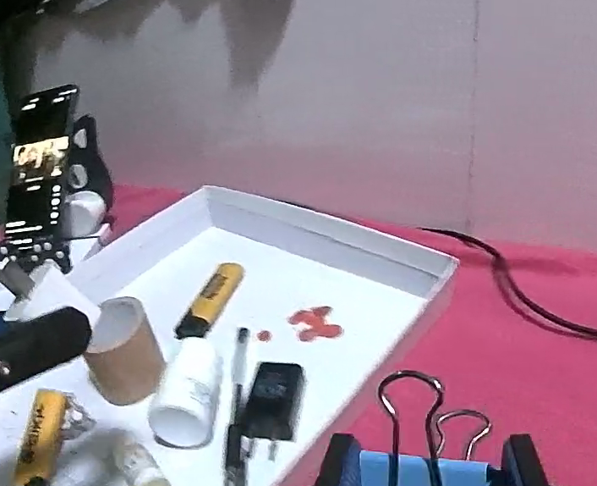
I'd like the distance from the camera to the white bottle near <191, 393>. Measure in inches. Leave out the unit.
10.5
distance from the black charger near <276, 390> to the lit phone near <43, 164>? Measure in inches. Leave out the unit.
13.1
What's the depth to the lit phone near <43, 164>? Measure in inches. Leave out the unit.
17.9
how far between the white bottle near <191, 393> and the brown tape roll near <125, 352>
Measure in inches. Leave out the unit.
2.3
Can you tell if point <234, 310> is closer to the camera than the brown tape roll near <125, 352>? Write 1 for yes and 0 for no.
0
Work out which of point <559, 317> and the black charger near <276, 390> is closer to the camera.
black charger near <276, 390>
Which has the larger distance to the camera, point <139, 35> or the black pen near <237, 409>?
point <139, 35>
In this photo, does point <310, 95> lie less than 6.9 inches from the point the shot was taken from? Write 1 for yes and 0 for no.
0
